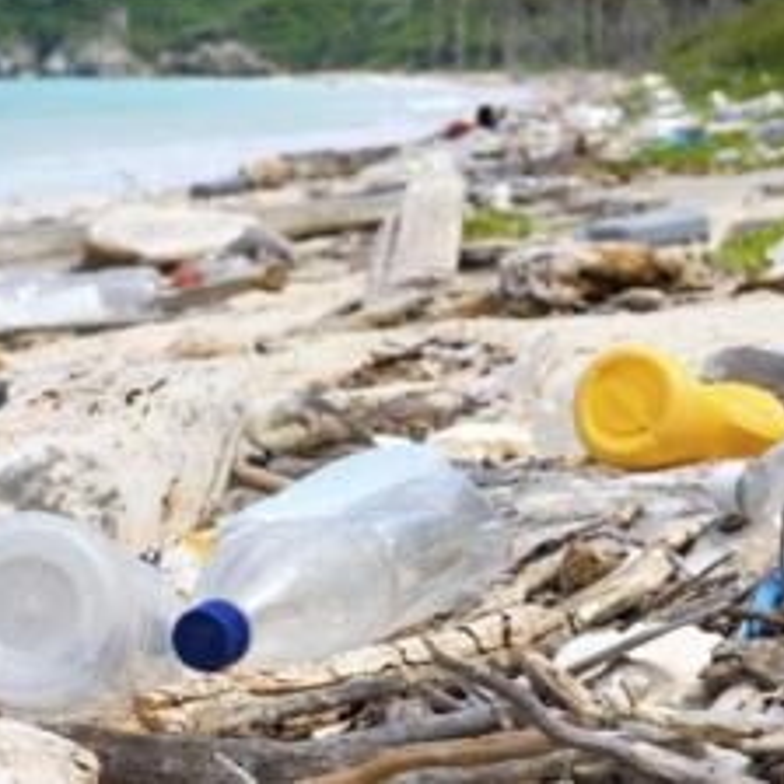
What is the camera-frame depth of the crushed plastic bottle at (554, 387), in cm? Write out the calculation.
Opposite edges: (553, 331), (544, 457)
Physical size across the line of sight ≈ 30.4 cm
Apparent size = √((553 − 544)² + (457 − 331)²) = 126 px
Focal length ≈ 2100 px
Distance from the camera = focal length × physical size ÷ apparent size = 2100 × 30.4 ÷ 126 = 506.7 cm
